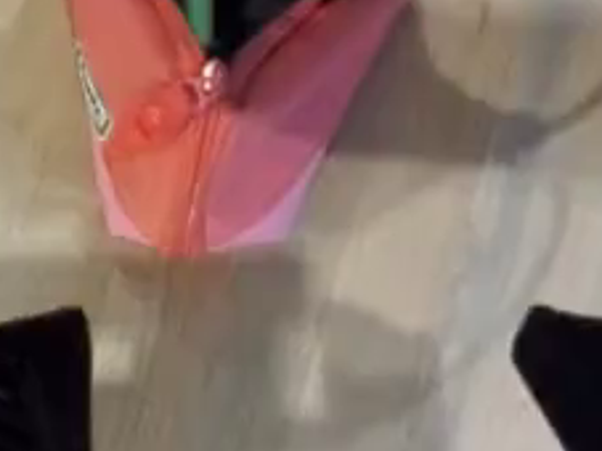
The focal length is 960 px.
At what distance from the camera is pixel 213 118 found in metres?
0.324

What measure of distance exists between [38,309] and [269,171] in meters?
0.114

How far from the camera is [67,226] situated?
1.310ft

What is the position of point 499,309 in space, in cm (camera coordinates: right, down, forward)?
(8.0, 3.5, 42.8)

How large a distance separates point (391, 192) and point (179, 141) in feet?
0.405

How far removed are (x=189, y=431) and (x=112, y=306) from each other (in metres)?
0.061

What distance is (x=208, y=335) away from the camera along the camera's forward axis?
0.404 meters

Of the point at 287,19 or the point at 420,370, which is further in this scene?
the point at 420,370

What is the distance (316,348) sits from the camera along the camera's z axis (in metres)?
0.412

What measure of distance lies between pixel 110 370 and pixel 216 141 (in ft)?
0.398

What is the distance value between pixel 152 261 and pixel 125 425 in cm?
7.0

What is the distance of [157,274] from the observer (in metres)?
0.404

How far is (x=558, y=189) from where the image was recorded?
17.29 inches

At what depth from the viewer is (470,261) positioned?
1.405 ft

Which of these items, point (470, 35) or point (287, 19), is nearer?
point (287, 19)

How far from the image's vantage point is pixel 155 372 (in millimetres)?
398

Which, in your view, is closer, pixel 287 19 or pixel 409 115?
pixel 287 19

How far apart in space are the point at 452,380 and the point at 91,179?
172 mm

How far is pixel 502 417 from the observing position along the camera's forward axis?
422 millimetres

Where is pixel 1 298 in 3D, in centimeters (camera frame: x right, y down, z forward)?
(-12.4, 3.0, 39.0)

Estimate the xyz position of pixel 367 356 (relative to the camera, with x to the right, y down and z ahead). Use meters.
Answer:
(0.026, 0.055, 0.415)
